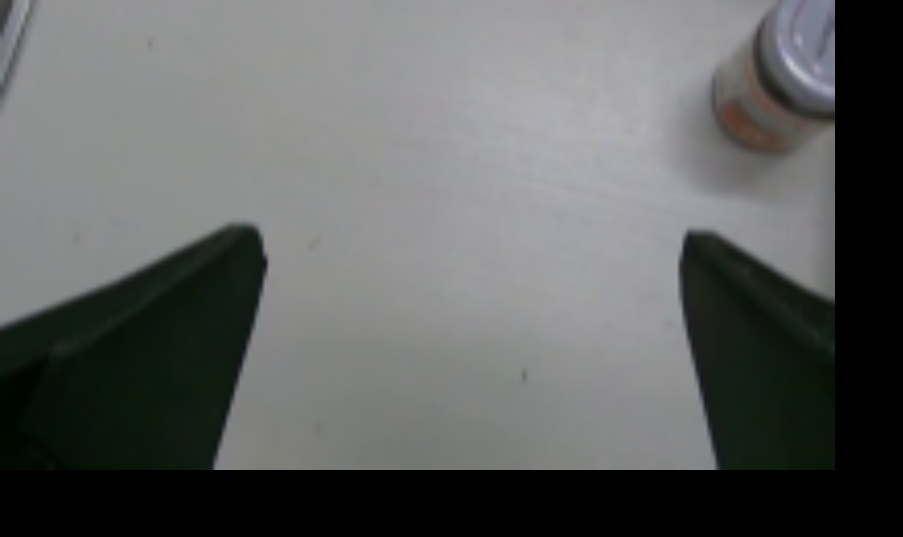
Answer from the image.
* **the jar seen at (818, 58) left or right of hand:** right
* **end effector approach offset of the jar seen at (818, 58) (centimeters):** 15.7
